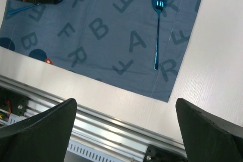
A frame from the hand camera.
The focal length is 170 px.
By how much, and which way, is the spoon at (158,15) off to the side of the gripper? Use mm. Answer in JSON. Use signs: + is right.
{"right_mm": 84}
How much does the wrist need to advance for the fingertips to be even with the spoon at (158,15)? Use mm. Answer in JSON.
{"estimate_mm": 343}
